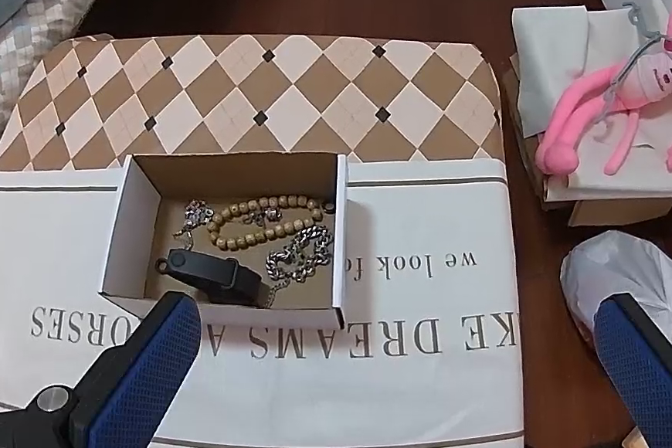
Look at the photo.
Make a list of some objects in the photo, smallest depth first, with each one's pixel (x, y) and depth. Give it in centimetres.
- black electronic device: [224, 280]; 32.1 cm
- white cardboard box: [153, 193]; 38.4 cm
- silver chain bracelet: [310, 248]; 38.5 cm
- wooden bead bracelet: [252, 211]; 39.6 cm

